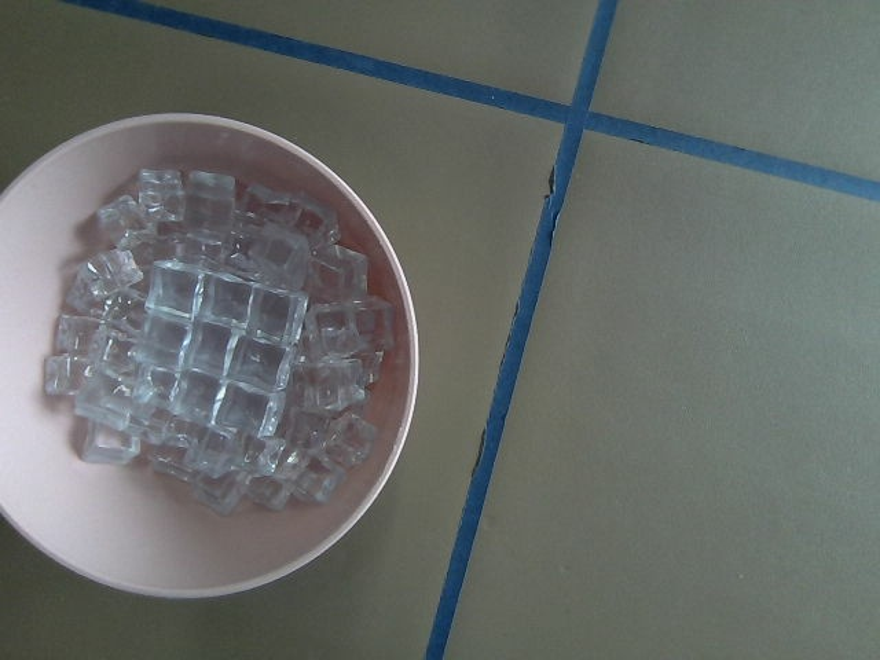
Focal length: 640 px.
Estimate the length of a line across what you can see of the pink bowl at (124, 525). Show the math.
Real span ≈ 20.0 cm
Edge pixels: (209, 117), (209, 594)
Span in the image = 594 - 117 = 477 px
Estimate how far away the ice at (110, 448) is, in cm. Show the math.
Real span ≈ 1.7 cm
Edge pixels: (107, 462), (116, 430)
Span in the image = sqrt((116 - 107)^2 + (462 - 430)^2) = 33 px
Depth = focal length * real span / span in the image = 640 * 1.7 / 33 = 33.0 cm
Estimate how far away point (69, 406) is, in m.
0.314
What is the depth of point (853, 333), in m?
0.344
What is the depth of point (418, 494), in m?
0.356
